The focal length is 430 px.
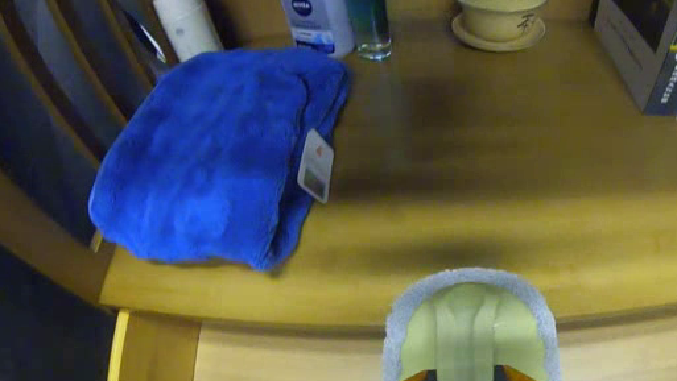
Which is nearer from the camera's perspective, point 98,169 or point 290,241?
point 290,241

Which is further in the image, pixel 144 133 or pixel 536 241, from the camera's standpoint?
pixel 144 133

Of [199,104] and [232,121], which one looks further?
[199,104]

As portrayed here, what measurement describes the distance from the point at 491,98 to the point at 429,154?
0.09 m

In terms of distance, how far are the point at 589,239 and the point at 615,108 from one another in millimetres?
160

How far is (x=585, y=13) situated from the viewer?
0.41 meters

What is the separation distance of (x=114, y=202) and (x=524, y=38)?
1.315 feet

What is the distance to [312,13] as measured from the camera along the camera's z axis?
1.272ft

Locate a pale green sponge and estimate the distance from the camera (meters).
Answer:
[471, 334], 0.143 meters

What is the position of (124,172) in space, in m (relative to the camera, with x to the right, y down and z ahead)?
(-0.168, -0.017, 0.306)

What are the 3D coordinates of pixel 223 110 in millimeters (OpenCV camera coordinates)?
(-88, -67, 310)

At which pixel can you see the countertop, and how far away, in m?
[533,190], 0.278 m

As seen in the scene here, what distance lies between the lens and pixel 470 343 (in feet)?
0.46

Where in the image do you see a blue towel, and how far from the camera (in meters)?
(210, 157), 0.286 meters

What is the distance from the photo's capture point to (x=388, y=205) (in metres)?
0.30

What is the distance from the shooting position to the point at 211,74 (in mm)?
347

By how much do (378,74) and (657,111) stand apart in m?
0.27

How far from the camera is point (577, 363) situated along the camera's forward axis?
29.3cm

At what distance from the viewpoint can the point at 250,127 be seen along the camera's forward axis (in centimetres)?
27.6

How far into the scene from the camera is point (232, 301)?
0.28 meters
